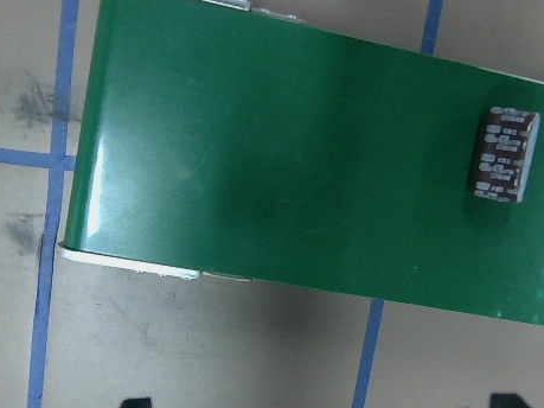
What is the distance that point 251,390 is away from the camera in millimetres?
416

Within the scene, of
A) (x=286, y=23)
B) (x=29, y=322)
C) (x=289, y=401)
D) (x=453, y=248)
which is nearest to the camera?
(x=286, y=23)

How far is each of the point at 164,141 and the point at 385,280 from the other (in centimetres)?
15.8

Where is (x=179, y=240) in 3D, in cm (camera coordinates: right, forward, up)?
(-5.4, 31.9, -2.1)

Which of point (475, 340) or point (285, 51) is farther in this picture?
point (475, 340)

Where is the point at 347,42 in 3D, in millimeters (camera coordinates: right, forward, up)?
(43, 313, 92)

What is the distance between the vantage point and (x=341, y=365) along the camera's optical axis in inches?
16.58

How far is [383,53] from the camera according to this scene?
0.32 meters

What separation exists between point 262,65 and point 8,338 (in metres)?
0.26

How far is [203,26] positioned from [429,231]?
0.18 meters

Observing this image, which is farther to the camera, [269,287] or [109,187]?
[269,287]

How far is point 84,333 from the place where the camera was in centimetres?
39.5

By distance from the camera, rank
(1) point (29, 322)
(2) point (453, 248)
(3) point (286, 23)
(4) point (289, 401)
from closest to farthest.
(3) point (286, 23) → (2) point (453, 248) → (1) point (29, 322) → (4) point (289, 401)

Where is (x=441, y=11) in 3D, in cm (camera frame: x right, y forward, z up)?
(11.9, 38.6, 13.6)

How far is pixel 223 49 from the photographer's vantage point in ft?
1.00

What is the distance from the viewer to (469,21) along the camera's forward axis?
0.39 meters

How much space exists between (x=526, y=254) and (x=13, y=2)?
366 millimetres

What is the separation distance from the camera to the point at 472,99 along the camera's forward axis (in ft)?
1.07

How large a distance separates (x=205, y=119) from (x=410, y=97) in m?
0.12

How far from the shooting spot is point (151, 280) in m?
0.39

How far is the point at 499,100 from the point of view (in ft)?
1.08
